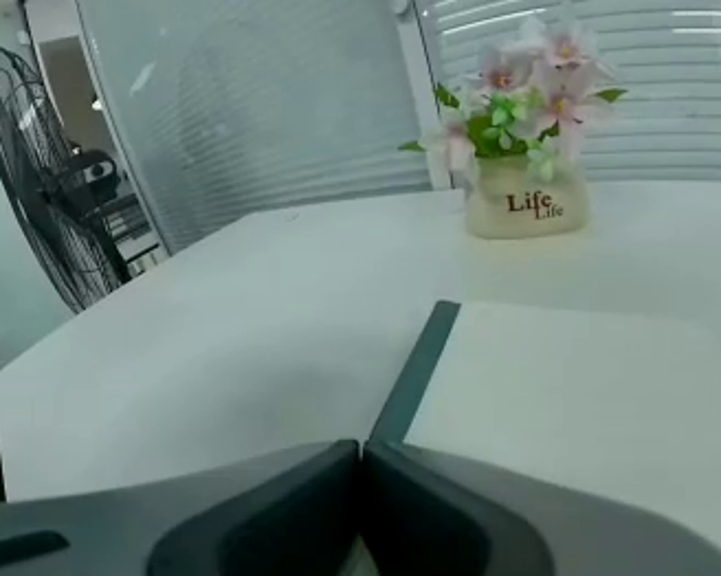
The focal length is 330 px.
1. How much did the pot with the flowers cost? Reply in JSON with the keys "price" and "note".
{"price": null, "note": "The photo doesn't show what the pot cost, so I can't tell."}
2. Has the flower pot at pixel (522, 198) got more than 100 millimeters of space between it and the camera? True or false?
True.
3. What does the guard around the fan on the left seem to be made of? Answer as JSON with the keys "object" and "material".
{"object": "fan guard", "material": "thin dark wire, probably metal"}
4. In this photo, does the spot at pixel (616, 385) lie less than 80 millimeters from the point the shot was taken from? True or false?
False.
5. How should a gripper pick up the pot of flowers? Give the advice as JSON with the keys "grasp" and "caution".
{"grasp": "Hold the body of the pot below the flowers with a gentle, steady grip and keep it upright.", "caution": "Avoid squeezing the petals or leaves, and don't press too hard in case the pot is fragile."}
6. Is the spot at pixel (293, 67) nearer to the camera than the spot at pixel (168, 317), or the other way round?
The spot at pixel (168, 317).
